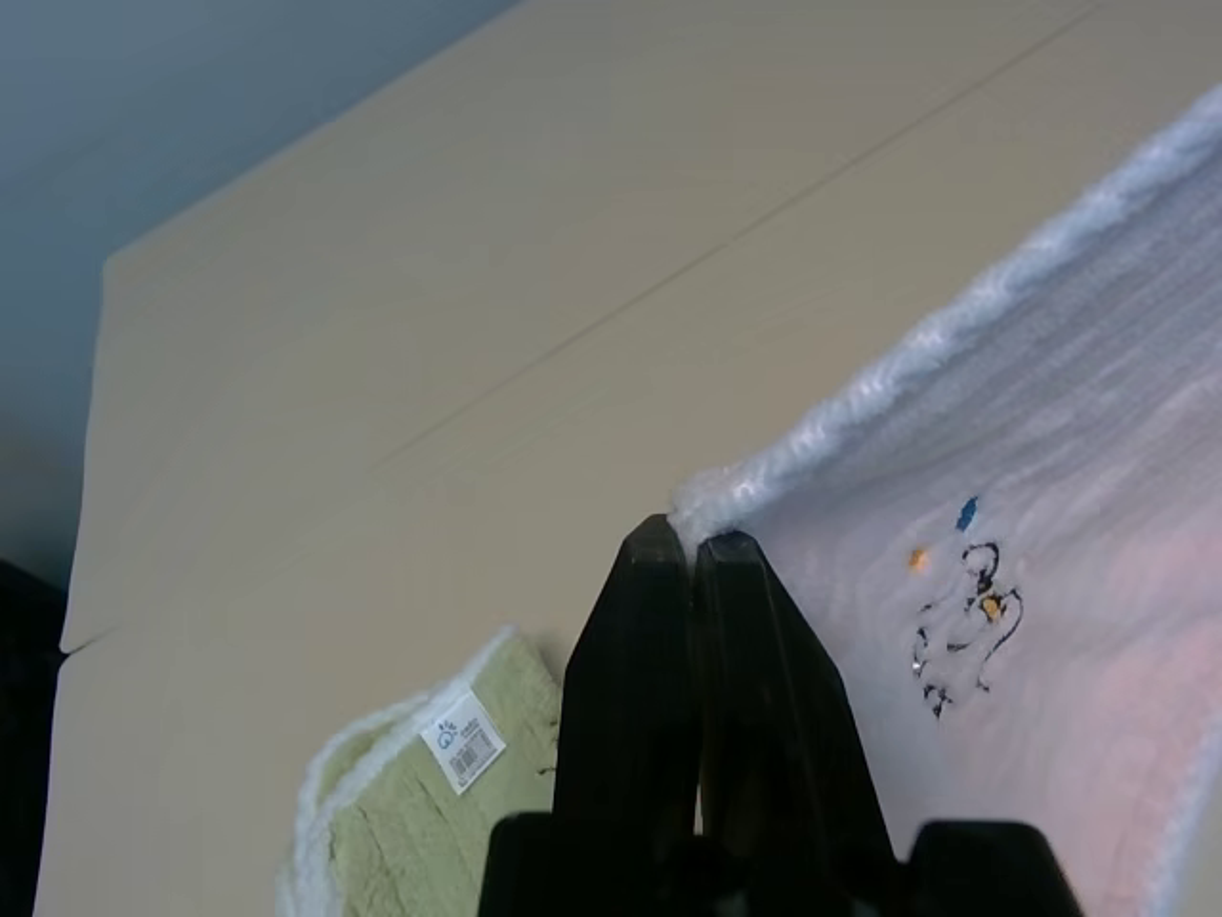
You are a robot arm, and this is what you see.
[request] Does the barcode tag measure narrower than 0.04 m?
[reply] Yes.
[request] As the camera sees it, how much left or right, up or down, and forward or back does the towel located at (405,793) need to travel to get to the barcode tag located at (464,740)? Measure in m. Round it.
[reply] right: 0.02; up: 0.02; forward: 0.00
